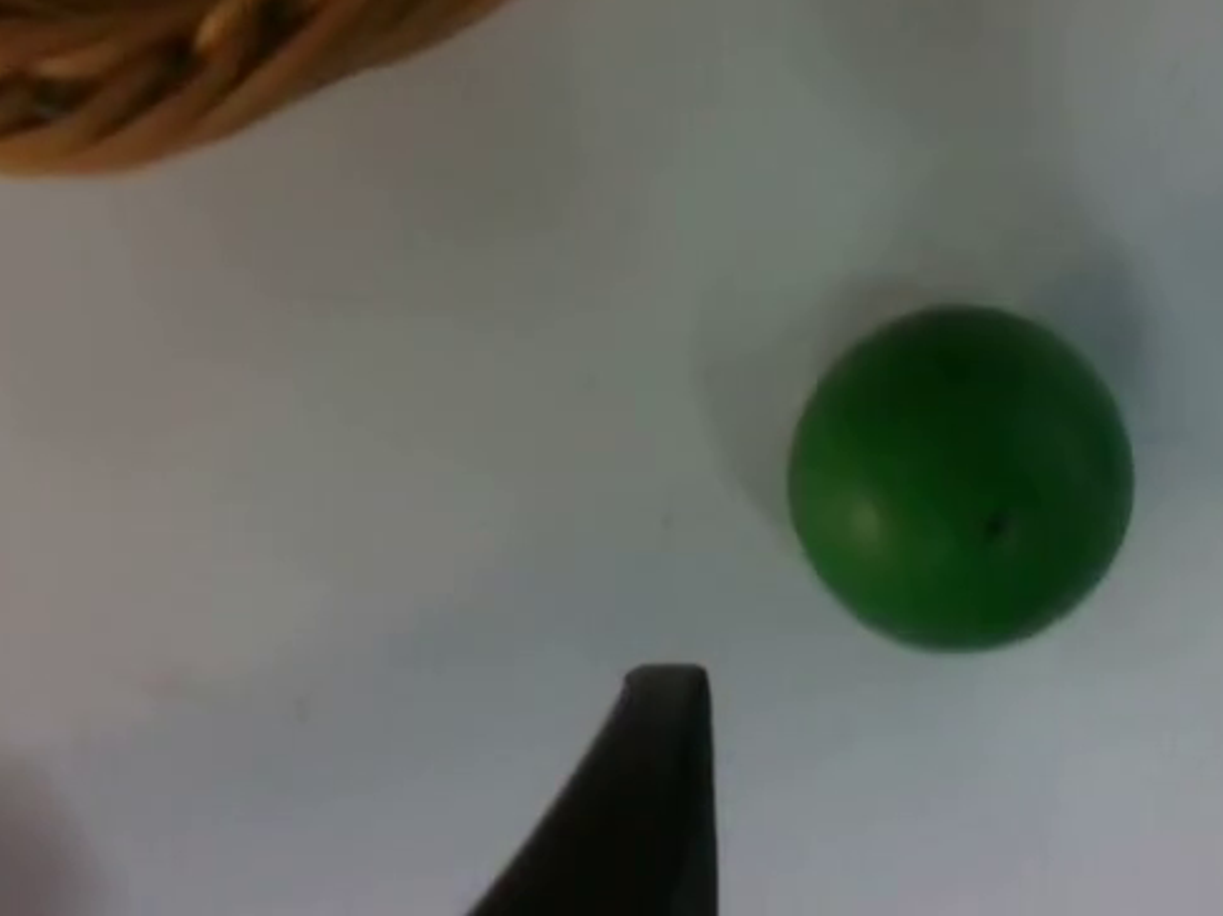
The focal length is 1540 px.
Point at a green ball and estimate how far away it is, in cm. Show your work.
Pixel: (964, 463)
Edge pixels: (840, 599), (1081, 358)
Size in the image = sqrt((1081 - 840)^2 + (599 - 358)^2) = 341 px
True size: about 4.2 cm
Depth = focal length * true size / size in the image = 1540 * 4.2 / 341 = 19.0 cm
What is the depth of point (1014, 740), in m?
0.224
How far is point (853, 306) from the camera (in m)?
0.221
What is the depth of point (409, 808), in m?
0.219
